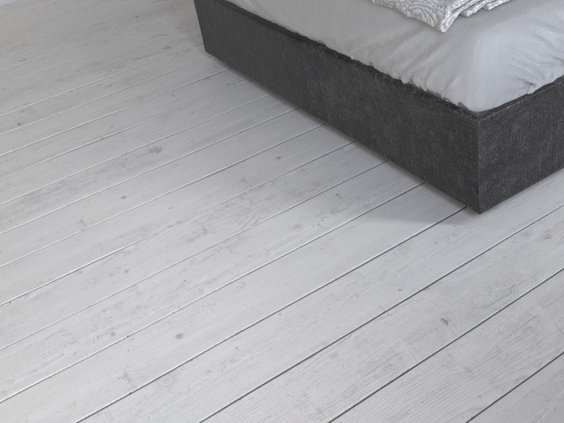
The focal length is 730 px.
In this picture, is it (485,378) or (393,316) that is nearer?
(485,378)

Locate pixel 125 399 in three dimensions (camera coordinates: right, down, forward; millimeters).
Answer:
(-338, 407, 1638)

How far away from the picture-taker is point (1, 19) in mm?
4068

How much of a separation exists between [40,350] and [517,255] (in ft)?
3.88

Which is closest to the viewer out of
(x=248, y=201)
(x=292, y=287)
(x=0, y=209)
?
(x=292, y=287)

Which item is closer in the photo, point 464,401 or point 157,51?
point 464,401

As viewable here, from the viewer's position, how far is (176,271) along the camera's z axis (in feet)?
6.48

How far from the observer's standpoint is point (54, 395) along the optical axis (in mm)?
1684

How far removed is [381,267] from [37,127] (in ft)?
5.31

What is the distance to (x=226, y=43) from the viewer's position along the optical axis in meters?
2.88

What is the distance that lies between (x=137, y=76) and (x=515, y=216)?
1807 millimetres

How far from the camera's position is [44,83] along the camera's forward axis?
3.20 meters

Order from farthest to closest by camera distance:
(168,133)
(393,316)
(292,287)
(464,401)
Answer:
(168,133)
(292,287)
(393,316)
(464,401)

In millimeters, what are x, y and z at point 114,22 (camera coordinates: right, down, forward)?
(-853, -962, 3736)

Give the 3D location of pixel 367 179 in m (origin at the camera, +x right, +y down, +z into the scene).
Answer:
(0.26, -0.10, 2.18)

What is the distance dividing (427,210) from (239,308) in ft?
1.94

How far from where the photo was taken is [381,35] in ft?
6.31

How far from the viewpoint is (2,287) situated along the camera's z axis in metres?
2.04

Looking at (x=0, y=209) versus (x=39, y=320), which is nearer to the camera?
(x=39, y=320)

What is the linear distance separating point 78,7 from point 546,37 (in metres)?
2.99

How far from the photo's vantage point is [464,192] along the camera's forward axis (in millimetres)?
1910

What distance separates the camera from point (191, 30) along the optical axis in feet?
11.4

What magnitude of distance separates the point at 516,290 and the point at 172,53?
2082 millimetres
